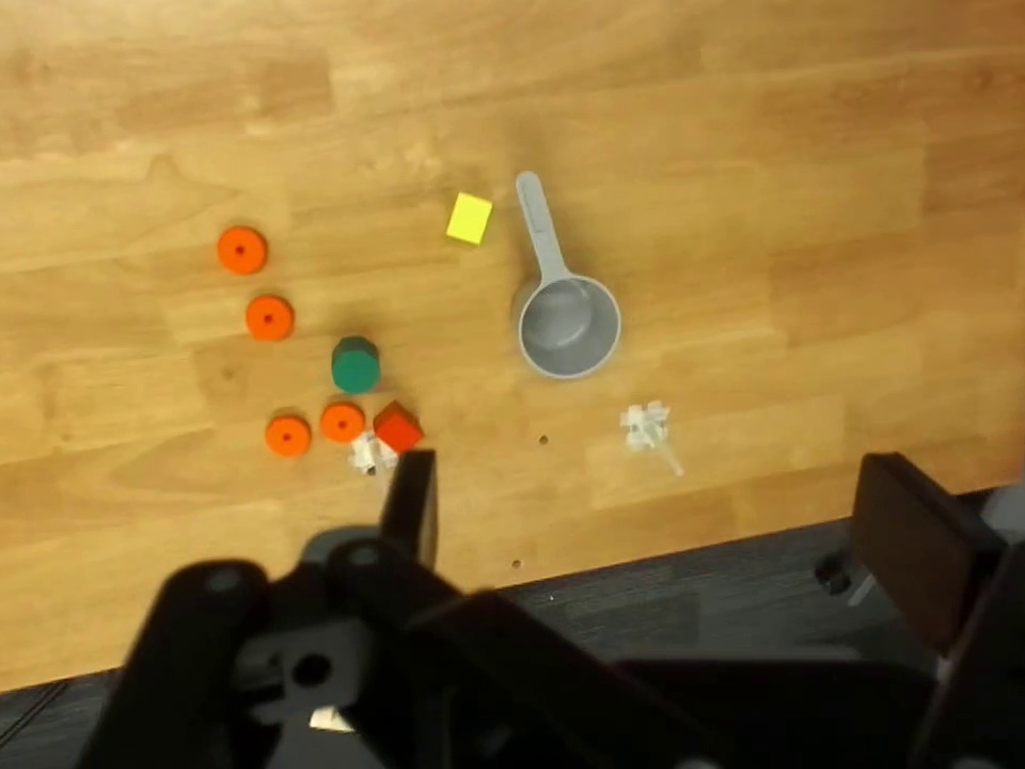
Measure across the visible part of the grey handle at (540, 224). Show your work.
Real span ≈ 8.5 cm
Edge pixels: (525, 172), (556, 279)
Span in pixels = √((556 − 525)² + (279 − 172)²) = 111 px
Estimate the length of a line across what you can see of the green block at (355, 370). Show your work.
Real span ≈ 4.6 cm
Edge pixels: (355, 336), (355, 393)
Span in pixels = 393 − 336 = 57 px
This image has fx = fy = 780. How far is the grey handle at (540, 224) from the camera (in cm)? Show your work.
Distance = focal length × real span / span in pixels = 780 × 8.5 / 111 = 59.7 cm
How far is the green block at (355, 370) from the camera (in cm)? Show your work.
Distance = focal length × real span / span in pixels = 780 × 4.6 / 57 = 62.9 cm
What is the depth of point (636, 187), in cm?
66.4
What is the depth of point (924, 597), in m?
0.14
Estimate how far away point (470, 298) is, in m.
0.67
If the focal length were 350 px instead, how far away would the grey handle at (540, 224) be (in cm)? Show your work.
Distance = focal length × real span / span in pixels = 350 × 8.5 / 111 = 26.8 cm
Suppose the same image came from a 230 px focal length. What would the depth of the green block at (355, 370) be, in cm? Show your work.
Distance = focal length × real span / span in pixels = 230 × 4.6 / 57 = 18.6 cm
